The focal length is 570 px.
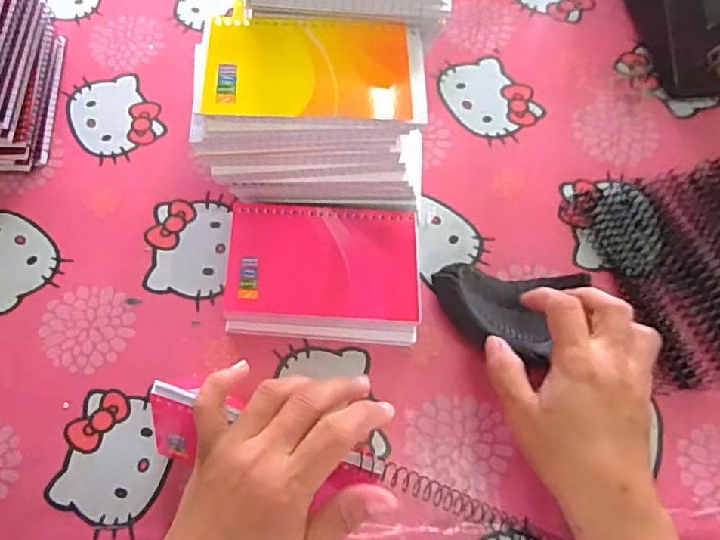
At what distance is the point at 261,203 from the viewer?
0.412 m

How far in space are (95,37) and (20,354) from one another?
290mm

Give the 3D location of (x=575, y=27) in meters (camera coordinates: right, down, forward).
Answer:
(0.192, -0.223, 0.546)

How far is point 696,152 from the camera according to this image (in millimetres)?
500

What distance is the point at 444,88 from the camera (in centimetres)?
50.2

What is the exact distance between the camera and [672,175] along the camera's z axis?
0.489m

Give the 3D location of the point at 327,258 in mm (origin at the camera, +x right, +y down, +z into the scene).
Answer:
(-24, -9, 399)

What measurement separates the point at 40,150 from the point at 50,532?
0.281 m

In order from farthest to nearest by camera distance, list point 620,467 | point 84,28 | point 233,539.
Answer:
point 84,28, point 620,467, point 233,539

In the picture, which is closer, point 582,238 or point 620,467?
point 620,467

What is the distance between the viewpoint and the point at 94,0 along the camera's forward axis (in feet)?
1.628

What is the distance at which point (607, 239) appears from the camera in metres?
0.461

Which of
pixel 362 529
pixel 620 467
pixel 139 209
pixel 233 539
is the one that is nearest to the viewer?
pixel 233 539

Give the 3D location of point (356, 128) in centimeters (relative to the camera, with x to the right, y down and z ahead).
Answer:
(-0.4, -8.9, 35.7)

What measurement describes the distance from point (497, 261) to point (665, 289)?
0.379 feet

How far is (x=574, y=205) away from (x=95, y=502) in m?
0.403

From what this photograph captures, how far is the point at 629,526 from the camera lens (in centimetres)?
32.7

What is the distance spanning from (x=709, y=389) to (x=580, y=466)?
0.144m

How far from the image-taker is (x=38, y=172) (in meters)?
0.424

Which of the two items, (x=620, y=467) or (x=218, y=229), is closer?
(x=620, y=467)

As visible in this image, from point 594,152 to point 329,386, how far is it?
318mm

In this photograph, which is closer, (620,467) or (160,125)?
(620,467)

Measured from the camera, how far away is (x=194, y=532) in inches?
11.14
